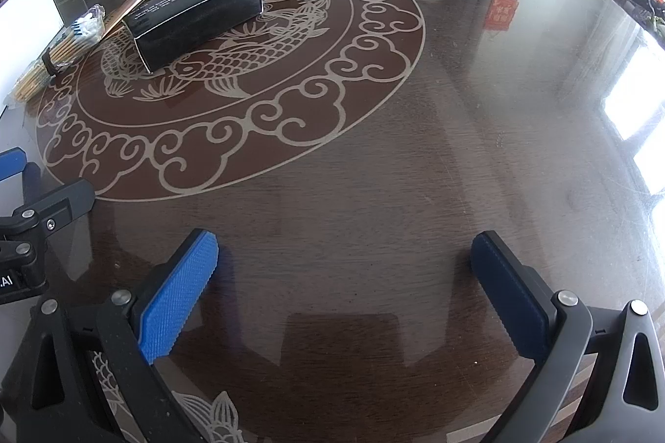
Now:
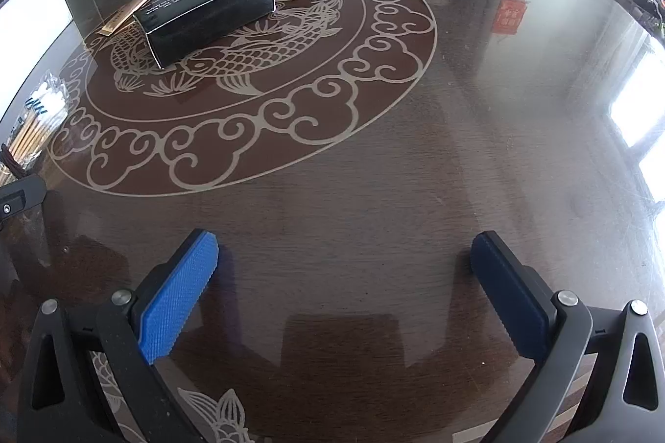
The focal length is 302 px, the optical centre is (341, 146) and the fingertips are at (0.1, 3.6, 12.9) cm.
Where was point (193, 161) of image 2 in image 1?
[182, 165]
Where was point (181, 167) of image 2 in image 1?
[171, 171]
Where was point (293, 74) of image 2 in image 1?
[280, 76]
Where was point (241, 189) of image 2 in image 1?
[229, 192]
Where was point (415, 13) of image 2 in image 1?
[403, 12]
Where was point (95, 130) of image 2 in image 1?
[86, 137]
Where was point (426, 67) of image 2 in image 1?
[414, 65]
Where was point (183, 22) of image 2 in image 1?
[171, 26]
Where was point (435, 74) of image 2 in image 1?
[423, 72]
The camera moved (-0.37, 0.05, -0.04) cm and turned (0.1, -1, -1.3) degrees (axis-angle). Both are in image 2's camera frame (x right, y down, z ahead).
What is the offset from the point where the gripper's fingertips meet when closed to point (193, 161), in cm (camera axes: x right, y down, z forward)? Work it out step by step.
Match in image 1: (182, 165)
Lens distortion: too large to triangulate
Estimated depth ~ 14.0 cm
Right of the camera ~ -7.5 cm
Down from the camera ~ 0.8 cm
From the fingertips = (right, down, depth) - fingertips = (-7.5, 0.8, 14.0) - (0.1, 3.6, 12.9) = (-7.6, -2.8, 1.1) cm
Between the fingers? no
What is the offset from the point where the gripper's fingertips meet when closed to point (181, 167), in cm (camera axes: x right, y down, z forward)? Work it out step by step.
Match in image 1: (171, 171)
Lens distortion: too large to triangulate
Estimated depth ~ 13.7 cm
Right of the camera ~ -8.1 cm
Down from the camera ~ 1.1 cm
From the fingertips = (right, down, depth) - fingertips = (-8.1, 1.1, 13.7) - (0.1, 3.6, 12.9) = (-8.2, -2.5, 0.8) cm
Between the fingers? no
